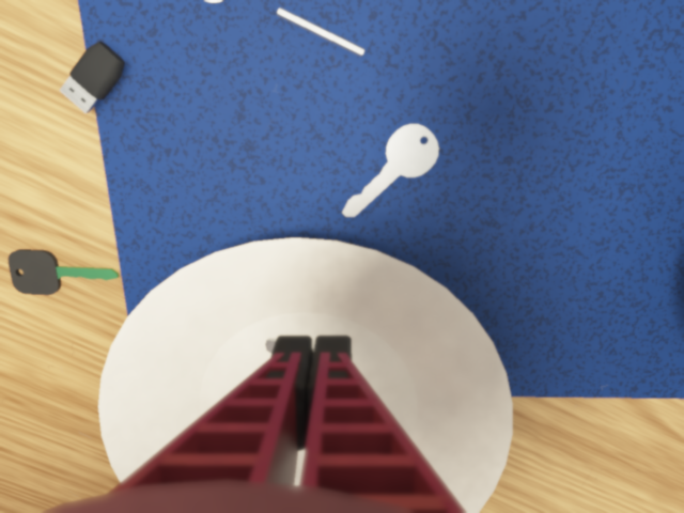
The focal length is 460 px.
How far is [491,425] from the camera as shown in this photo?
24.1 centimetres

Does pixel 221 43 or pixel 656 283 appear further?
pixel 656 283

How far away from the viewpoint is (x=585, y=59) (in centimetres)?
20.4

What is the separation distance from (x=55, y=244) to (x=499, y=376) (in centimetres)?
23.4

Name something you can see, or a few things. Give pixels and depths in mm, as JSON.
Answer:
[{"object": "key", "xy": [399, 162], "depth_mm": 217}, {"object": "plug", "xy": [93, 76], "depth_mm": 201}, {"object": "plate", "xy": [313, 297], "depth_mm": 234}]

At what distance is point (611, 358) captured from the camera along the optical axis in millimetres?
250

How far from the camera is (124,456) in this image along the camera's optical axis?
0.25 m

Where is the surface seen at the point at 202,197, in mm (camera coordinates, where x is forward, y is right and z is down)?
(226, -68, -29)

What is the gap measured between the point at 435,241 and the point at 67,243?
187 mm

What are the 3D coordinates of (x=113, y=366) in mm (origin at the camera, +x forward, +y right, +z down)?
(230, -113, 54)

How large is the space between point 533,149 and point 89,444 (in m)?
0.29

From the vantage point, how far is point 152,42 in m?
0.20

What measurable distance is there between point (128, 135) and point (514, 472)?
0.28 m

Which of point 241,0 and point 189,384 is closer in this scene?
point 241,0

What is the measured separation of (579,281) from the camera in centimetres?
23.7

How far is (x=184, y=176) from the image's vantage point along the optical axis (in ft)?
0.73

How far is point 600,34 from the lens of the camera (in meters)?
0.20
